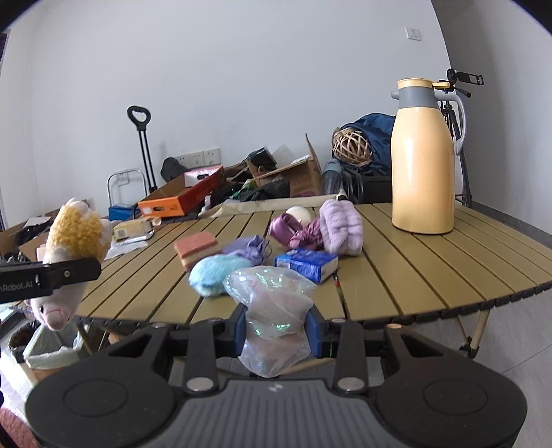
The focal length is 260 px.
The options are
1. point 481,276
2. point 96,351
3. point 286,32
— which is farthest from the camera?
point 286,32

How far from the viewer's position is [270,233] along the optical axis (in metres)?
0.44

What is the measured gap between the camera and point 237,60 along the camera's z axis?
1.09 m

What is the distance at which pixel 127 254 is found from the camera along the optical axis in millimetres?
560

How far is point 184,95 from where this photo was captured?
116.0cm

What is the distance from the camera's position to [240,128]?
1.22m

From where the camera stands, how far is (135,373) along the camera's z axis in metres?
0.06

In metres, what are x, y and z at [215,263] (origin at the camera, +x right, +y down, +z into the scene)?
(-0.083, 0.020, 0.335)

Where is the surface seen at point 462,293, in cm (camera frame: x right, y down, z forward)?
(22.7, 5.6, 25.3)

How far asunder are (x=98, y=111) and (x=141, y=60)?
0.43m

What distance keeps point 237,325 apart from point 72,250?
16.0 cm

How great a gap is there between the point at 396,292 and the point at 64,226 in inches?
13.74

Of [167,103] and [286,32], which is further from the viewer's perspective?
[167,103]

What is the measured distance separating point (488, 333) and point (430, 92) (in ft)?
2.97

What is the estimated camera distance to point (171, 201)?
830 mm

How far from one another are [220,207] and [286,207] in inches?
8.79

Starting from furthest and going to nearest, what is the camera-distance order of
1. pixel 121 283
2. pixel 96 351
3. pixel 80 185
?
pixel 80 185
pixel 96 351
pixel 121 283

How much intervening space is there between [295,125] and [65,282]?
1.26 meters

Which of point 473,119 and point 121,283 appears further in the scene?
point 473,119

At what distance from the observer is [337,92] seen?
1118 millimetres

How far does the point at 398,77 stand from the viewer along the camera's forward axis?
1.05 meters

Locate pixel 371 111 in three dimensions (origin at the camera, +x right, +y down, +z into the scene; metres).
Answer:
(0.485, -0.708, 1.132)
